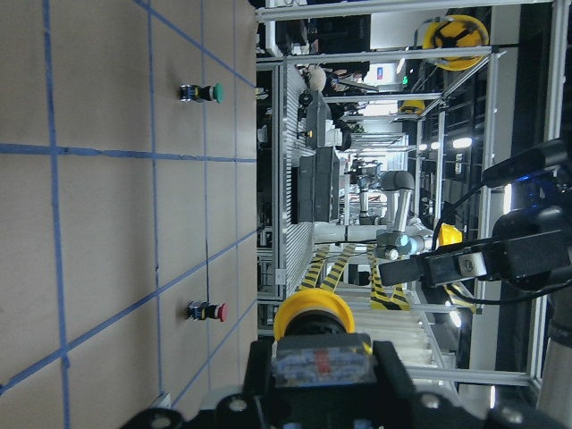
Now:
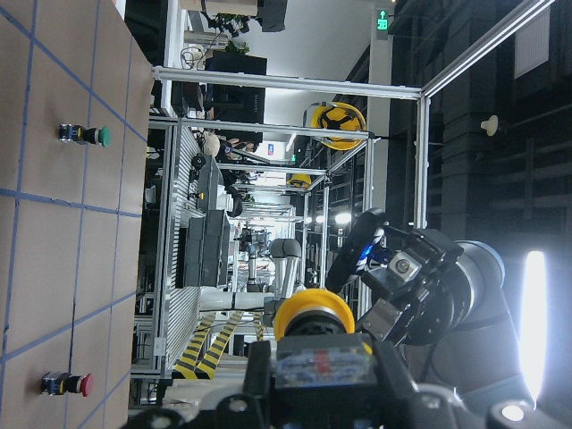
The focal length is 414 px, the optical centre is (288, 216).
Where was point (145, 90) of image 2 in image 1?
[250, 37]
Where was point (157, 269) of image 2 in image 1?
[273, 207]
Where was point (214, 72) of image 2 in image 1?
[315, 6]
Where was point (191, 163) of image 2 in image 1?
[299, 101]
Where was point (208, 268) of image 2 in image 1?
[320, 204]
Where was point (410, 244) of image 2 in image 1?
moved
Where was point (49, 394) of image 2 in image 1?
[194, 319]
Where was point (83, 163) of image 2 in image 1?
[202, 119]
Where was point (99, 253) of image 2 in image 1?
[223, 198]
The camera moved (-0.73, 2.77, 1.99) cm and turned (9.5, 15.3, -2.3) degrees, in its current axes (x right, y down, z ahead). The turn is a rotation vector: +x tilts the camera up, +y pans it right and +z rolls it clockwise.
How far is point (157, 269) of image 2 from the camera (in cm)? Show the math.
Match in image 1: (273, 207)
Lens distortion: small
Without the rotation = (273, 207) rotated by (-9.5, -15.3, 2.3) degrees = (156, 275)
Shift in y = 275 - 269 = 6 px, too small to triangulate
Depth by eye ~ 181.2 cm
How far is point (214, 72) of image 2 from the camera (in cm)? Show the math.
Match in image 1: (315, 6)
Lens distortion: small
Without the rotation = (315, 6) rotated by (-9.5, -15.3, 2.3) degrees = (212, 83)
Shift in y = 83 - 72 = 11 px
Pixels from centre = 83 - 216 = -133 px
Depth = (focal length * move down - pixels from centre * move ahead) / shift = (414 * 2.77 - (-133) * 1.99) / 11 = (1146.78 - (-264.67)) / 11 = 1411.45 / 11 = 128.3 cm
